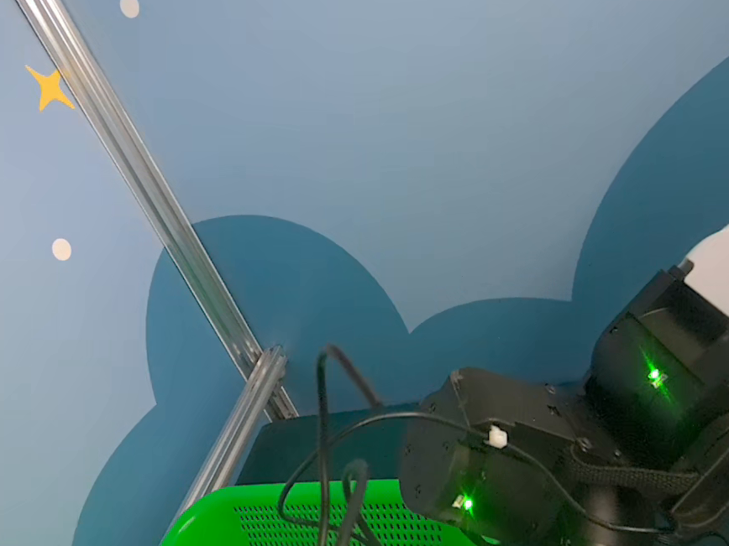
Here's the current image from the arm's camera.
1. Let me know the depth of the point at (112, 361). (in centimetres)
65.5 cm
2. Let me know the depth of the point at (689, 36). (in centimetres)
55.6 cm
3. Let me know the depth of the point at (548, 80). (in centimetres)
59.8 cm
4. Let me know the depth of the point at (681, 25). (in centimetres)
55.4 cm
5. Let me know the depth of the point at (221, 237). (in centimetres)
78.3 cm
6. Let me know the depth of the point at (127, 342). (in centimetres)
67.9 cm
